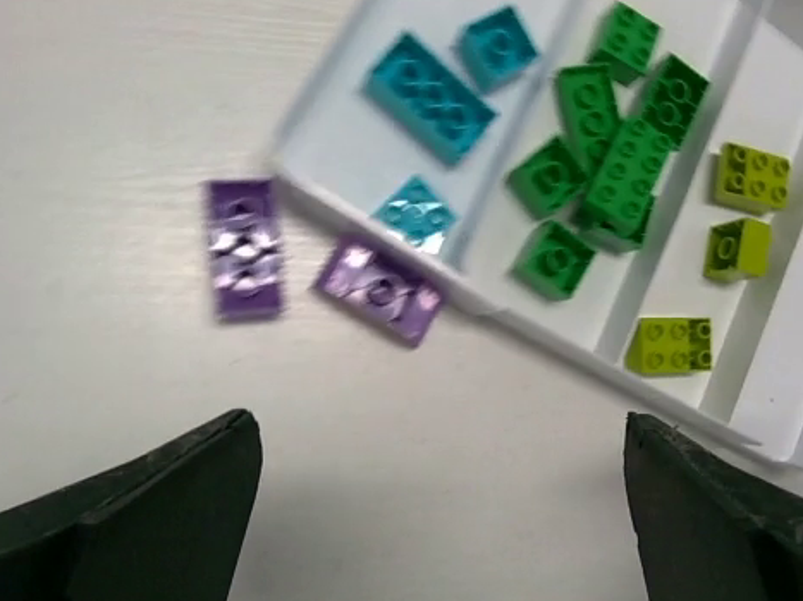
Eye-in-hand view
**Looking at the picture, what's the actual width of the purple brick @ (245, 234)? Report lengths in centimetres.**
3.2cm

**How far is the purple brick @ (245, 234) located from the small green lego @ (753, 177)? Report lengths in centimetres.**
29.5cm

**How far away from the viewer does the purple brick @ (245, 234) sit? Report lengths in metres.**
0.317m

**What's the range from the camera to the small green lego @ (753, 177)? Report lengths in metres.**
0.404m

